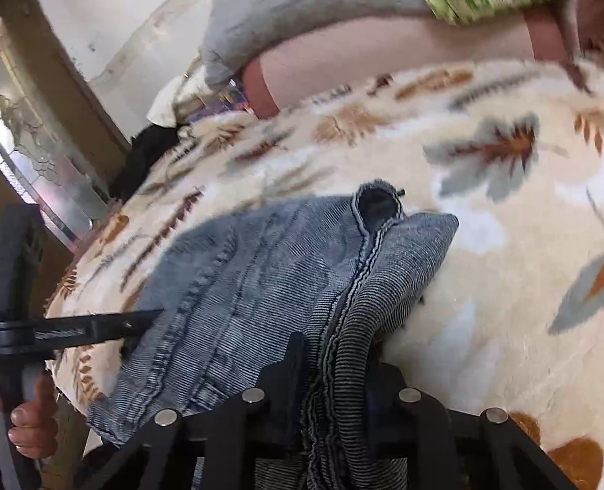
Straight-line distance, point <339, 346> to point <366, 350> in mm? No need to be exact. Answer: 11
What's the z-distance of point <327, 440> from the camera in mm? No need to be exact. Answer: 89
How far away does point <119, 111> sit from the point where this was shot in mm? No need to be exact. Answer: 1137
Distance to point <298, 70> exceeds distance to point <339, 346> by how much in mm? No need to be exact. Answer: 491
As seen in the photo, which lies farther from the camera: point <148, 96> or point <366, 350>? Answer: point <148, 96>
Need depth of point <258, 42> from the camera. In mm, please. No need to be exact. Answer: 587
What's the 3D distance point <298, 70> to point <258, 42> in mm? No need to be exact. Answer: 135
